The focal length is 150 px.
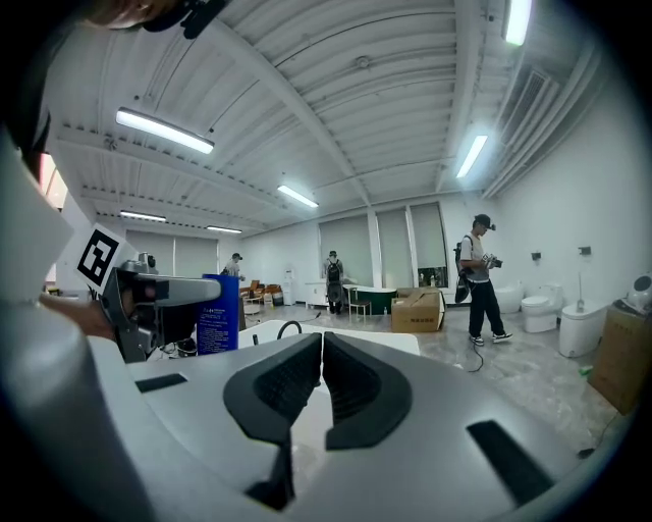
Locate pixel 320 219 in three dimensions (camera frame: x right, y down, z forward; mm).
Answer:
(-178, -1164, 4636)

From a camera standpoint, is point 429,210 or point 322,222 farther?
point 322,222

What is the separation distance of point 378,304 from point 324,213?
283.6 cm

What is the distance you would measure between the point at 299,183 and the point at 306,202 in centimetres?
43.0

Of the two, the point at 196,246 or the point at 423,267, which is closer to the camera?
the point at 423,267

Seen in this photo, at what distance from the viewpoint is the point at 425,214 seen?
3.402 metres

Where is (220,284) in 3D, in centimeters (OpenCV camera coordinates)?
(-13.1, 3.4, 16.8)

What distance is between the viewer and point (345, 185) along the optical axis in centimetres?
318.8

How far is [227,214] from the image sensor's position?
13.305ft

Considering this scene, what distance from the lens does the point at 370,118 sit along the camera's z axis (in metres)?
1.478

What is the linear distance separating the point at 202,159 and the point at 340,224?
3596 millimetres

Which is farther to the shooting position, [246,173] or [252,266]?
[252,266]

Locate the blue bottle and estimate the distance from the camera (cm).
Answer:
(220, 314), 16.3 cm

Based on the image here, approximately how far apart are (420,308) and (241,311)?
2.782 m

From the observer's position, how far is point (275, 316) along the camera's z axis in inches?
140.04

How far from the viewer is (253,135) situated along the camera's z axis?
1.576 m

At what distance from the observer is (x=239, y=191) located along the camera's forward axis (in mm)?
2651

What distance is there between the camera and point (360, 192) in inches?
125.64
